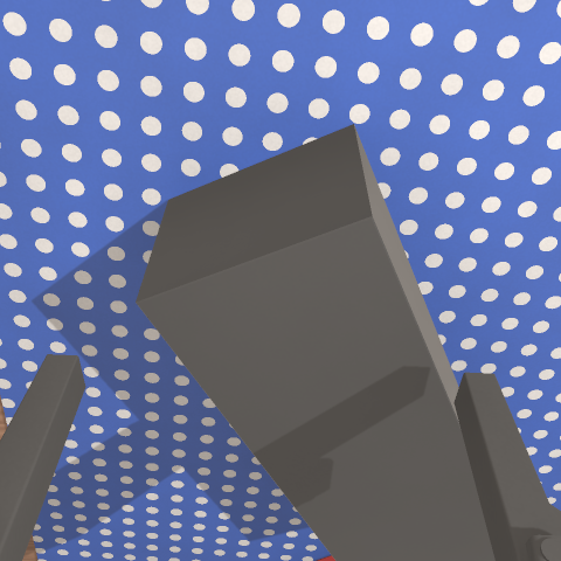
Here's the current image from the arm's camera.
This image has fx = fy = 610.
Should the jaws be shifted right to match up with the block located at [320, 351]?
Yes.
Which is nearer the gripper, pixel [441, 489] or pixel [321, 340]?
Pixel [321, 340].
Does the end effector need a leftward or rightward shift to align with pixel [482, 277]?
Right.
How far in the gripper's pointing direction does the block located at [320, 351] lie beyond the fingertips (mm)?
About 11 millimetres.
How far must I push the gripper forward so the fingertips line up with pixel [482, 277] (mm)?
About 58 millimetres.
